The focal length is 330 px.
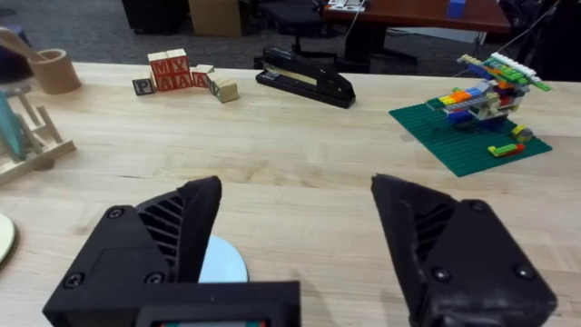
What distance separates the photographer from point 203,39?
3092mm

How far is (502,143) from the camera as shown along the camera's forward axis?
464 millimetres

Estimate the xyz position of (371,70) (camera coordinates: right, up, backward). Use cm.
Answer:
(59.5, 68.2, -256.0)

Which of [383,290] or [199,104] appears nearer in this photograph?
[383,290]

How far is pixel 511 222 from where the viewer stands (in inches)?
14.19

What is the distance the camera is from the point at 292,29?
2.042m

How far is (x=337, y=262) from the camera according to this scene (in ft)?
1.057

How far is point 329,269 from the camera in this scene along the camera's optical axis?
317 mm

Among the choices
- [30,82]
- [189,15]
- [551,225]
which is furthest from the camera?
[189,15]

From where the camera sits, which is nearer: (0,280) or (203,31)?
(0,280)

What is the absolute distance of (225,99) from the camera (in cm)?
55.2

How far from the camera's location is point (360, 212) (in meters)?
0.372

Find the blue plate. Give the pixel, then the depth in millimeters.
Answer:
(222, 262), 314 millimeters

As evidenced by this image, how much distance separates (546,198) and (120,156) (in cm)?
53.4

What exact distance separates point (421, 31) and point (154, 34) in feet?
8.321

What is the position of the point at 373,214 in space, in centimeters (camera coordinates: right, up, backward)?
(8.8, -6.2, -36.8)

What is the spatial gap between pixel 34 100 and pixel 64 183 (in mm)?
253

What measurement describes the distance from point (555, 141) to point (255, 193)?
0.430 m
